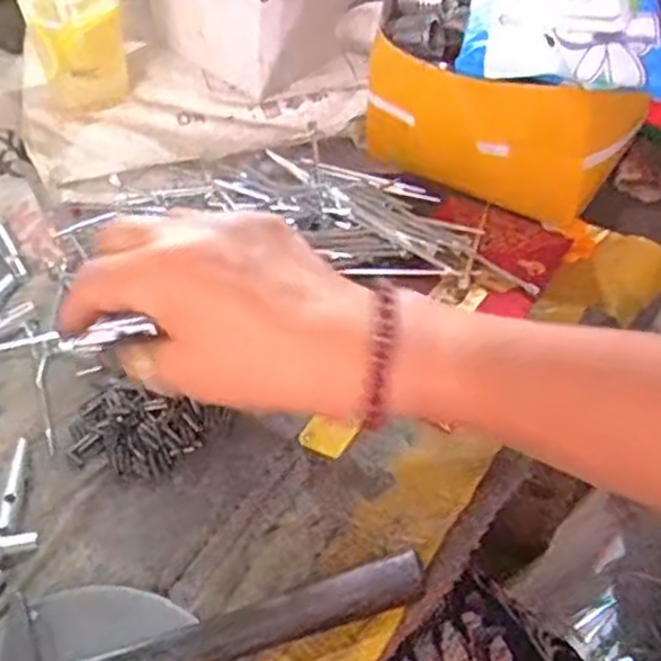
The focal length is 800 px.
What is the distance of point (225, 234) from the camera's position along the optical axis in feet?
1.07

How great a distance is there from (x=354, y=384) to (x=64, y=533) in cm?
16.4

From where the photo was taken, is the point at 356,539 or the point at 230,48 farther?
the point at 230,48

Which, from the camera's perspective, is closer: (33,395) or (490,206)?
(33,395)

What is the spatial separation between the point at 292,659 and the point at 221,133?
0.36m

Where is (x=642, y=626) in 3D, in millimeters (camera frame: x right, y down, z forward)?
(362, 343, 921)

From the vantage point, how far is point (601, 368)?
0.32m

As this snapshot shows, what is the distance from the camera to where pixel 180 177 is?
53.8 cm

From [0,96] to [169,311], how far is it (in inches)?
14.19

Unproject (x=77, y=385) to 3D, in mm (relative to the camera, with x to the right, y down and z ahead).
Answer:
(-136, 30, 430)

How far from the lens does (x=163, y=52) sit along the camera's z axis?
2.081ft

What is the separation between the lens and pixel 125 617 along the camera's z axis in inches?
13.41

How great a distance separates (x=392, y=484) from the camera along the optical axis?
1.273ft

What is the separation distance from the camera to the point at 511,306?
0.46 metres

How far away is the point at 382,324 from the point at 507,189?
24.3cm

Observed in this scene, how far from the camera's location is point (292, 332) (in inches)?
12.23

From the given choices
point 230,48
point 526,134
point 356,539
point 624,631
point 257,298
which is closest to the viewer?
point 257,298

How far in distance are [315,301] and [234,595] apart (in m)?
0.14

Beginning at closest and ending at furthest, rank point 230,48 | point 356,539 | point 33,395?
point 356,539 → point 33,395 → point 230,48

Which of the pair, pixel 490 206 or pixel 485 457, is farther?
pixel 490 206

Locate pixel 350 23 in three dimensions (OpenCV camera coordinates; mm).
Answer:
(15, -233, 601)

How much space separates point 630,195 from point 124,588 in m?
0.39

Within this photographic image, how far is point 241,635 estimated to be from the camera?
325mm
